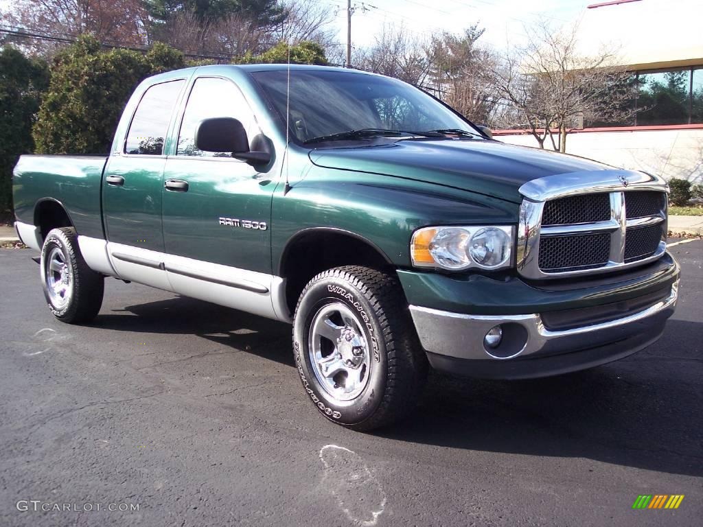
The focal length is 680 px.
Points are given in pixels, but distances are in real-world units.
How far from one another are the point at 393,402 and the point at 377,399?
0.27 feet

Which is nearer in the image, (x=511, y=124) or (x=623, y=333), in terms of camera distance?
(x=623, y=333)

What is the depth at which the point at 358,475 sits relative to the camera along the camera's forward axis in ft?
10.4

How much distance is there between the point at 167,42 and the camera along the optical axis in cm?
3334

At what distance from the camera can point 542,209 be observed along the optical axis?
3.18 m

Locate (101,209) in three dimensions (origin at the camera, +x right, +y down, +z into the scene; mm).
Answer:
(-1987, -429, 5430)

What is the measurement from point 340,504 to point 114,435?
1441 mm

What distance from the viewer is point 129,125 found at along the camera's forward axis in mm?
5449

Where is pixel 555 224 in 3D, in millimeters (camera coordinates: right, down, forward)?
(978, -186, 3264)

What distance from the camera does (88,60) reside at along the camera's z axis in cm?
1382

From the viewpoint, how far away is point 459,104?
2545cm

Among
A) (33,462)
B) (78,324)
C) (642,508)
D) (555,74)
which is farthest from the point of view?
(555,74)

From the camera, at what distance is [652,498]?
9.61ft

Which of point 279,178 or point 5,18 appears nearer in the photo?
point 279,178

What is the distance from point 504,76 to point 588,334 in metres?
18.7

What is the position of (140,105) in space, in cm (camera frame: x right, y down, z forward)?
(-168, -126, 543)

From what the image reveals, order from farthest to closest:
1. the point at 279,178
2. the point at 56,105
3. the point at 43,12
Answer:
the point at 43,12 → the point at 56,105 → the point at 279,178

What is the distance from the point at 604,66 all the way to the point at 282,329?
54.5 ft

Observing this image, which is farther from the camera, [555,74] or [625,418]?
[555,74]

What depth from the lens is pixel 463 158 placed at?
3.65 metres

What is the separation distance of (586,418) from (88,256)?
13.4 feet

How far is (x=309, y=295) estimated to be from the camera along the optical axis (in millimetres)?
3746

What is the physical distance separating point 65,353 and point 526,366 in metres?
3.61
